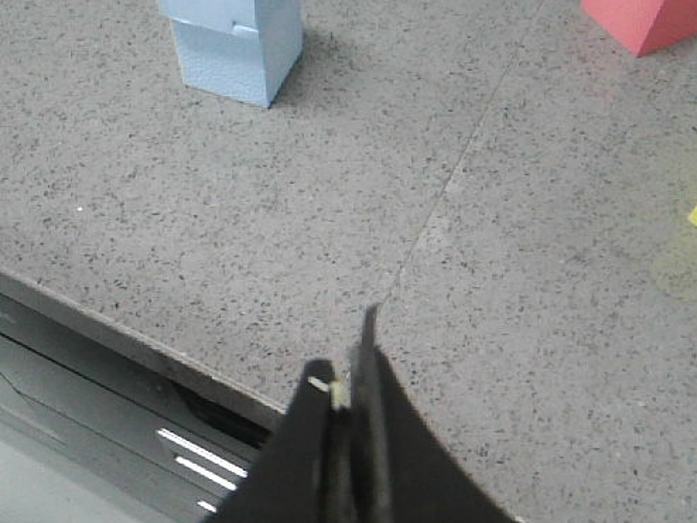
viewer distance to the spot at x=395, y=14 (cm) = 49
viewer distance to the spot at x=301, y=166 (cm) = 41
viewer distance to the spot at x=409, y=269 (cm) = 38
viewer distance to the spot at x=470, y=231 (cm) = 39
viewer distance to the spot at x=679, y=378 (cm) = 35
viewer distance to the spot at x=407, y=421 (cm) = 9
